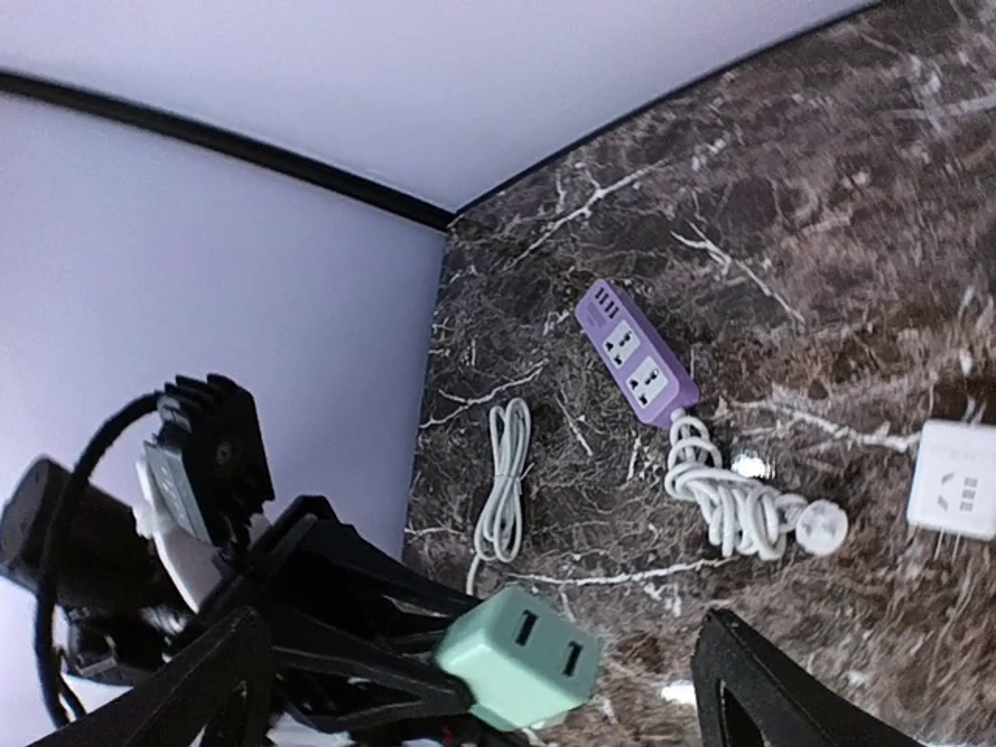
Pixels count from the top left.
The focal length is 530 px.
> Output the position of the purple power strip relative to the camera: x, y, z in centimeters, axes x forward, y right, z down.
(44.7, 13.7, -1.1)
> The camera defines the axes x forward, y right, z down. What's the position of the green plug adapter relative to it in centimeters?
(13.6, 1.2, 8.1)
